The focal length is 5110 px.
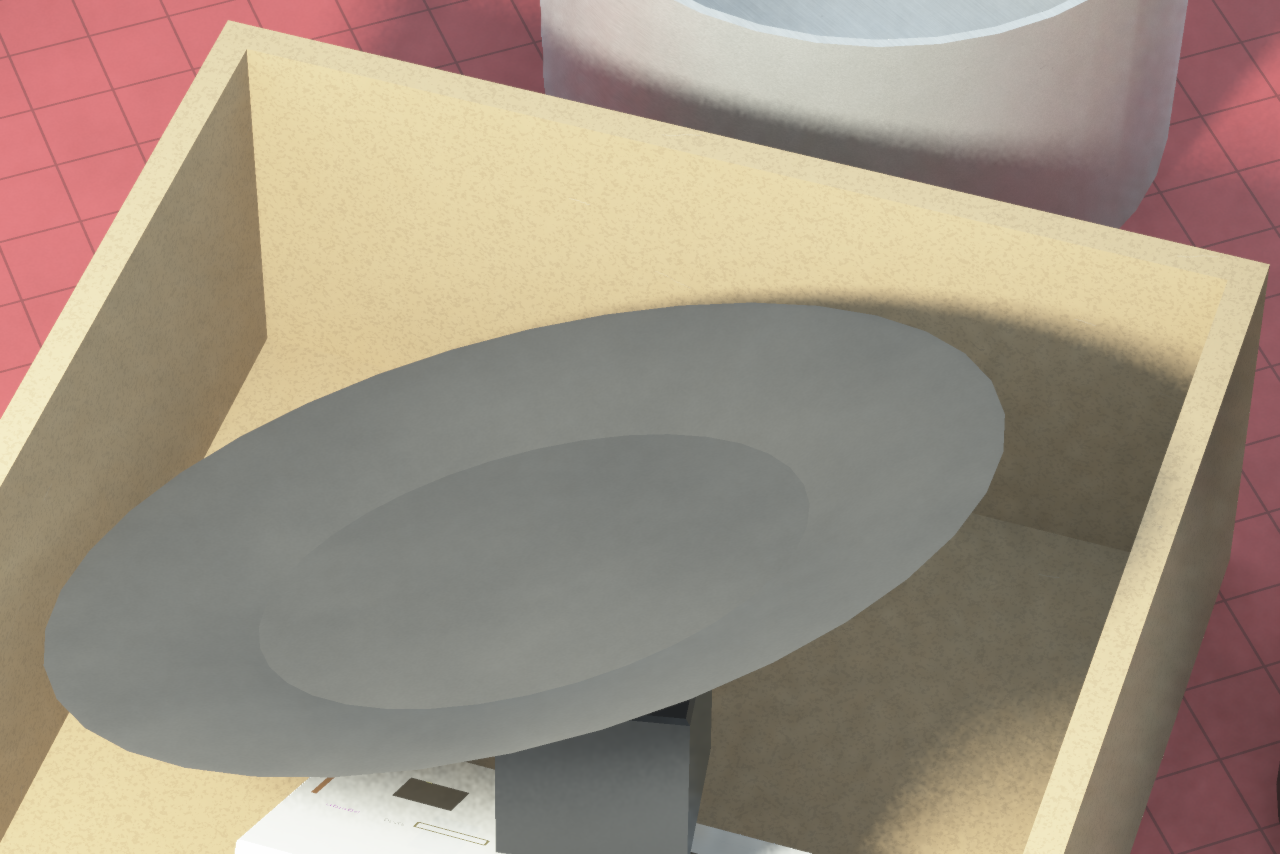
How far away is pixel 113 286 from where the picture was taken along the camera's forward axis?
1363mm

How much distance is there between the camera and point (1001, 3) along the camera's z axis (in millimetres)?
1610

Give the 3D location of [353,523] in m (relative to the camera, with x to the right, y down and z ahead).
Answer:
(-0.075, 0.025, 1.344)

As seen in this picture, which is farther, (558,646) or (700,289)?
(700,289)

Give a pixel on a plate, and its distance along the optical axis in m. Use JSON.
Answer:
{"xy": [524, 540], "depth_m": 1.309}

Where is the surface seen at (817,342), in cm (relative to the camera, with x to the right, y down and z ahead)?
(4.7, -2.2, 135.2)

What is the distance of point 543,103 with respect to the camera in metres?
1.41

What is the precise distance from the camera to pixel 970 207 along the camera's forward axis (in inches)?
54.51

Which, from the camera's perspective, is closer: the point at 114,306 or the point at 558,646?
the point at 558,646

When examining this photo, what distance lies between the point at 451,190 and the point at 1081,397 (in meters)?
0.19

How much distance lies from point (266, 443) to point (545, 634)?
0.15 m

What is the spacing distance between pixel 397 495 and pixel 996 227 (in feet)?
0.58

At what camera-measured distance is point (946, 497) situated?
4.086 feet

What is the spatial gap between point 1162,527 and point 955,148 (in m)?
0.20

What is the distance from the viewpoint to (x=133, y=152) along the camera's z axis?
156.9 cm

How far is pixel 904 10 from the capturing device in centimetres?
160.8

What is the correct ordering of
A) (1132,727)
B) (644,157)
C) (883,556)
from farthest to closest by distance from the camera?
(644,157)
(1132,727)
(883,556)

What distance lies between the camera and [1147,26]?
4.874ft
